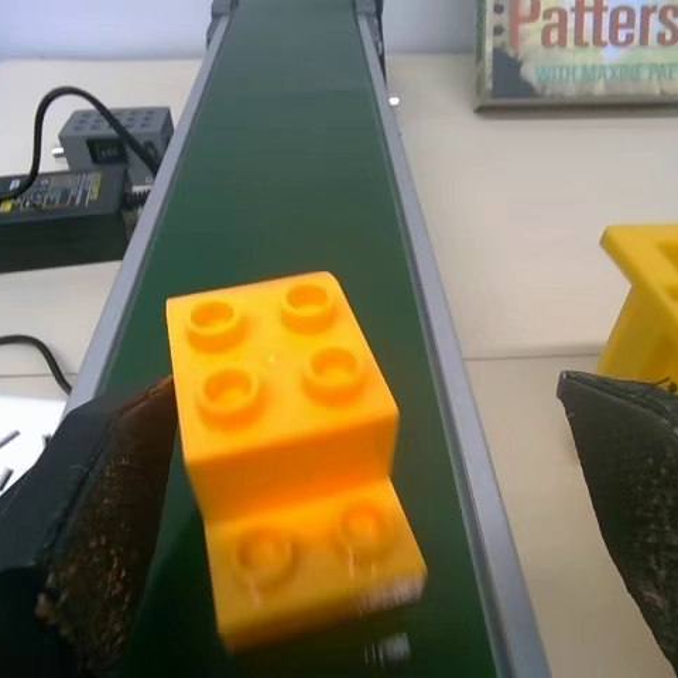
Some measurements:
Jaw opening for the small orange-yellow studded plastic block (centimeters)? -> ~3.1 cm
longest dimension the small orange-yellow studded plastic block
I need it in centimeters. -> ~5.9 cm
